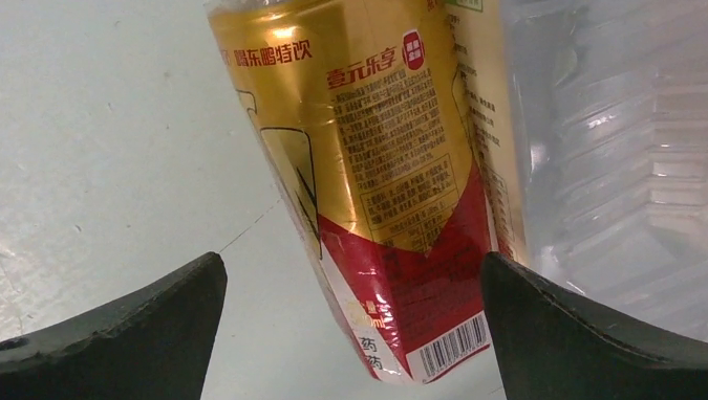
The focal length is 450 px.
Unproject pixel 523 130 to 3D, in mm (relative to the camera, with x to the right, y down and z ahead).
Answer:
(77, -32, 205)

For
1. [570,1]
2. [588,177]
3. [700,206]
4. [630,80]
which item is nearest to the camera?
[570,1]

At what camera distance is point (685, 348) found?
0.228 feet

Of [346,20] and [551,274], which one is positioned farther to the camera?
[551,274]

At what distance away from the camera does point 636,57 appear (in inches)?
7.83

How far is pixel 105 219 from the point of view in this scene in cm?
18.2

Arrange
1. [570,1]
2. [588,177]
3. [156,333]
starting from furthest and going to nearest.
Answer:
[588,177], [570,1], [156,333]

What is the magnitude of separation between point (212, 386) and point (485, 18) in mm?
224

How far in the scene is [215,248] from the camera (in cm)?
19.9

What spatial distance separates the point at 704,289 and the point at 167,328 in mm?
337

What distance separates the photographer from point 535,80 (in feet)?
0.635

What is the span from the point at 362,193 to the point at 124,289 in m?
0.135

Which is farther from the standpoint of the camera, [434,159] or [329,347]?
[329,347]

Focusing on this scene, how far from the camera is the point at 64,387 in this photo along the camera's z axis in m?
0.068

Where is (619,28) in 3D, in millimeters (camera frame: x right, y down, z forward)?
(112, -73, 190)

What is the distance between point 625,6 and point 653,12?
0.015 metres

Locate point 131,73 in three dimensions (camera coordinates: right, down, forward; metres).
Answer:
(-0.078, -0.044, 0.157)

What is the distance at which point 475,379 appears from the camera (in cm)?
28.9

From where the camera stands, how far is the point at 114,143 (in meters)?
0.168

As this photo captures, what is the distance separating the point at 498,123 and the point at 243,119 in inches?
3.77

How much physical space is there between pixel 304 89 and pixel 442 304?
0.084 m

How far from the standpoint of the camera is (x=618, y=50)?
195 mm

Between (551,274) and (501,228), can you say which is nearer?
(501,228)
